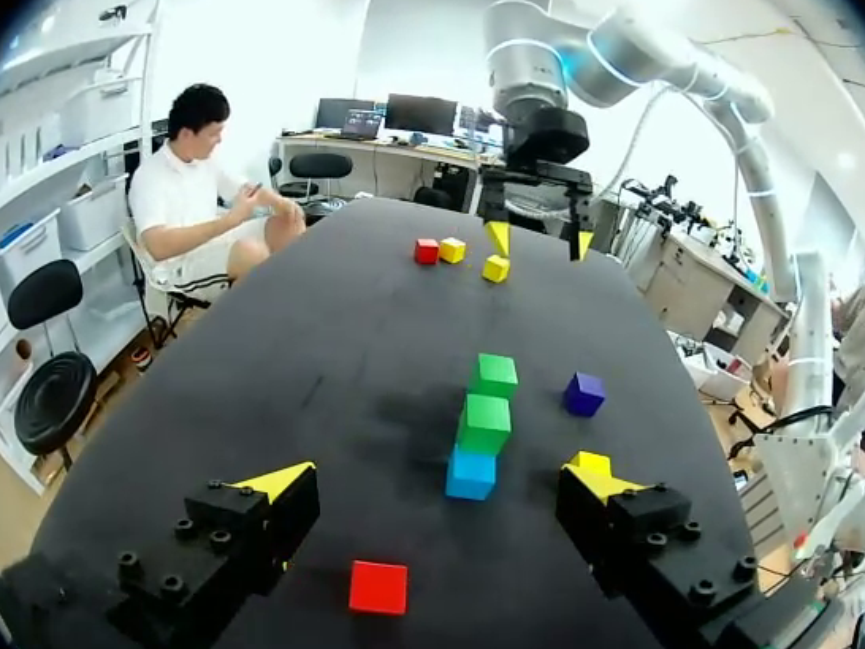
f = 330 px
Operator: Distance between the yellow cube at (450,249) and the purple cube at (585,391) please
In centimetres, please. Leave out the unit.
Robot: 32.5
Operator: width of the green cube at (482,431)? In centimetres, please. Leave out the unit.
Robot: 3.5
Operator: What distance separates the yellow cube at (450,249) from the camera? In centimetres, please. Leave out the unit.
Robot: 52.6
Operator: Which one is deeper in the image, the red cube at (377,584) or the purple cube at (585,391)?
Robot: purple cube
